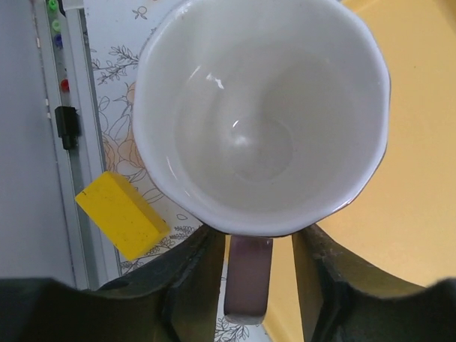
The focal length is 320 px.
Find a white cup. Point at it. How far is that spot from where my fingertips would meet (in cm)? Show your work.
Where the fingertips would meet: pixel (260, 224), depth: about 14.9 cm
White cup: pixel (259, 112), depth: about 13.7 cm
Forward = object depth - fingertip depth = 13.7 - 14.9 = -1.2 cm
Right of the fingertips: about 0.0 cm
Down from the fingertips: about -4.9 cm
Straight-line distance = sqrt(forward^2 + right^2 + down^2) = sqrt((-1.2)^2 + 0.0^2 + (-4.9)^2) = 5.0 cm
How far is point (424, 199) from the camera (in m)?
0.214
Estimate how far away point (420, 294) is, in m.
0.038
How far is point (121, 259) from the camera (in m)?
0.208
